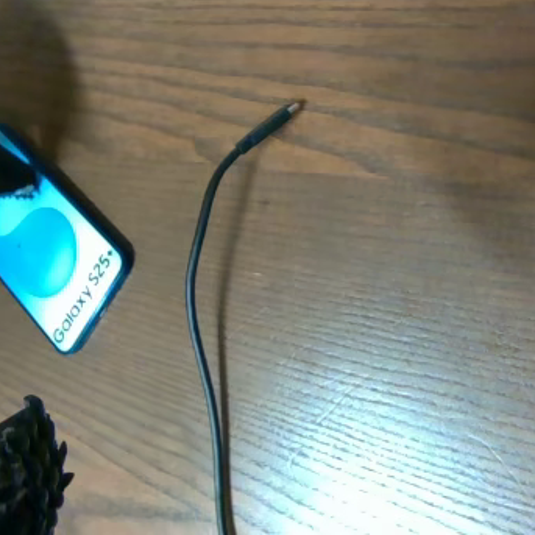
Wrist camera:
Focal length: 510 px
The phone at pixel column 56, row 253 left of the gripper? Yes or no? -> Yes
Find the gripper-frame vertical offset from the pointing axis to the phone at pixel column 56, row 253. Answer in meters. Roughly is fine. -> Down: 0.05 m
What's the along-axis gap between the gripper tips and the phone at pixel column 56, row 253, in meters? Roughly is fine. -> 0.20 m
